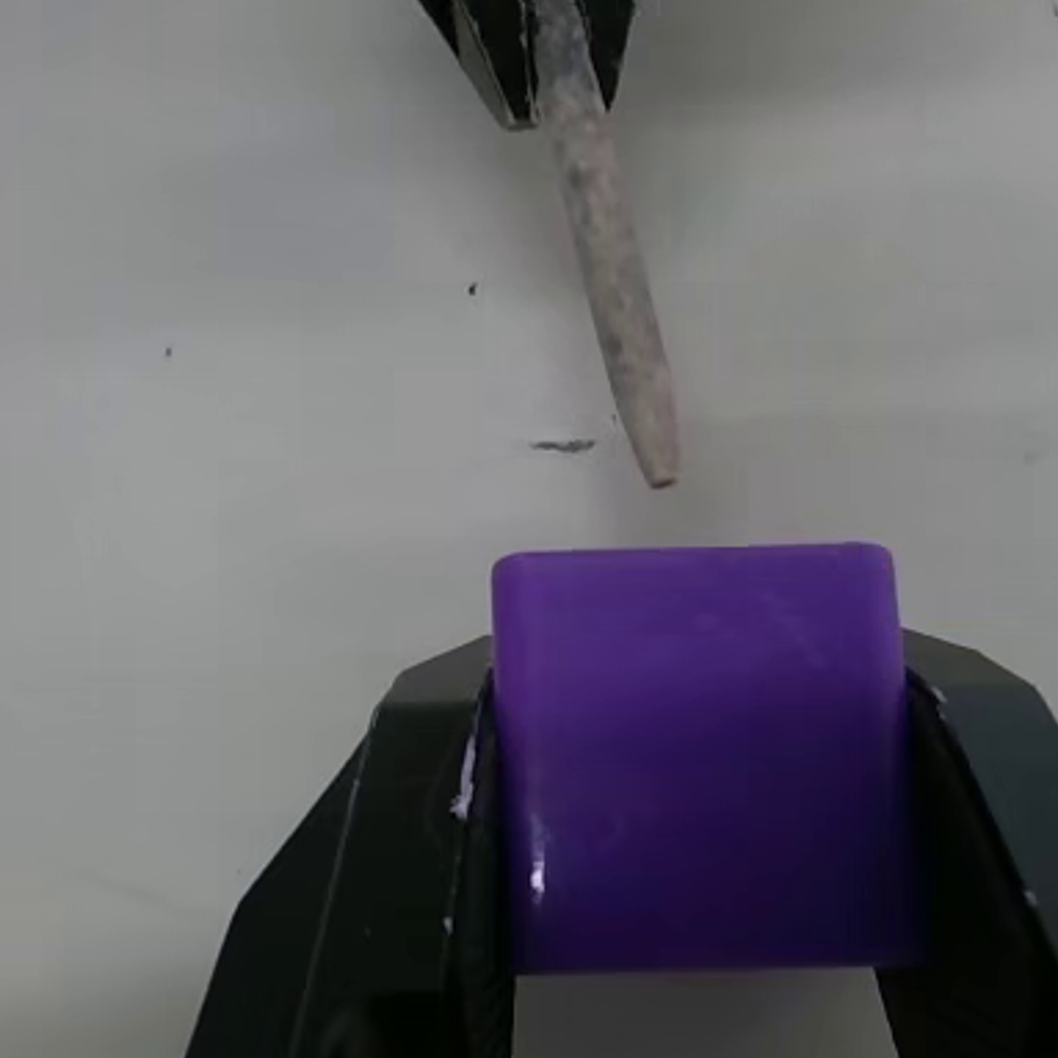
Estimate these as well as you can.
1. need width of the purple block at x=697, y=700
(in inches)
1.1 inches
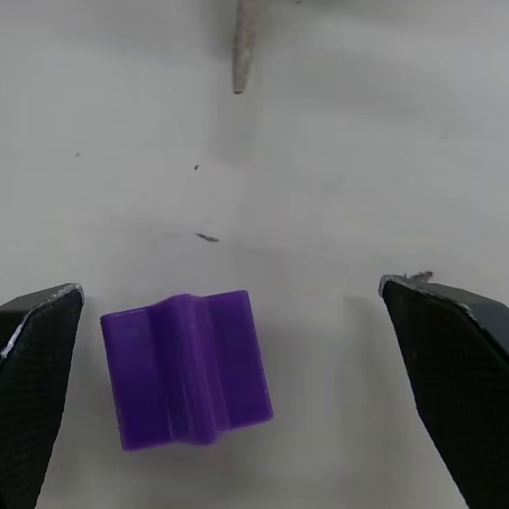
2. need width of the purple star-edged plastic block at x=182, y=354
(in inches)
1.2 inches
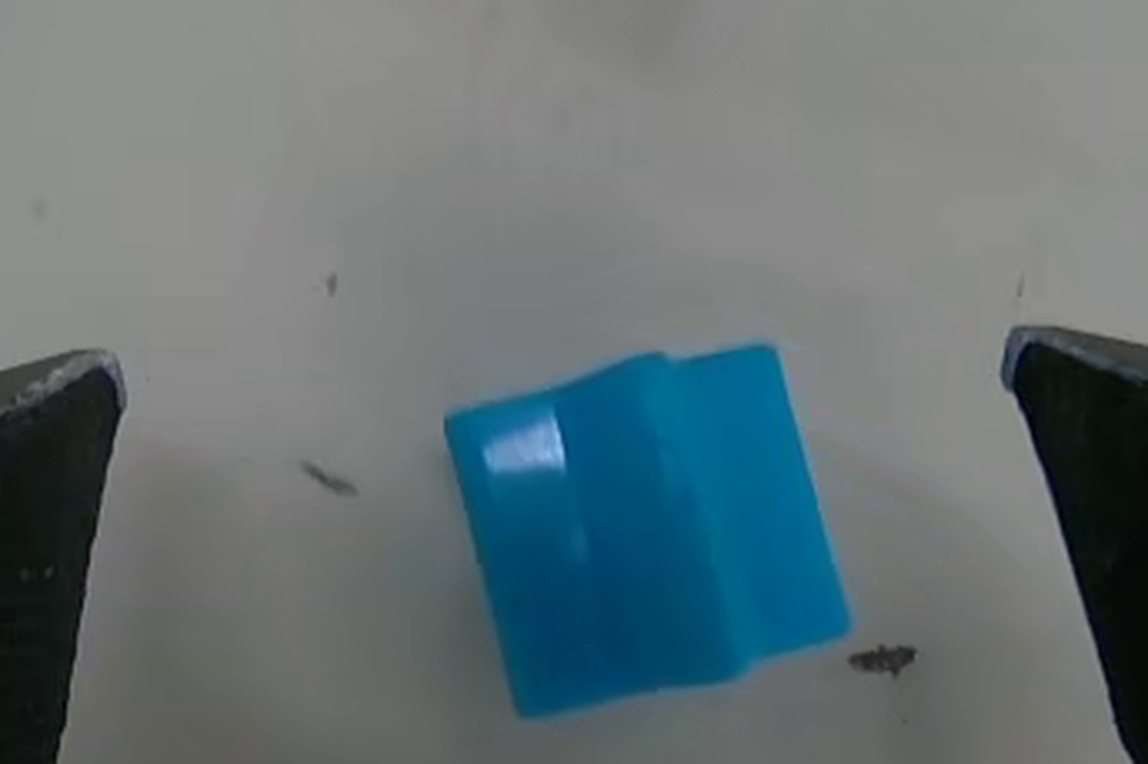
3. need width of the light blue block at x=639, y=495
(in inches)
1.2 inches
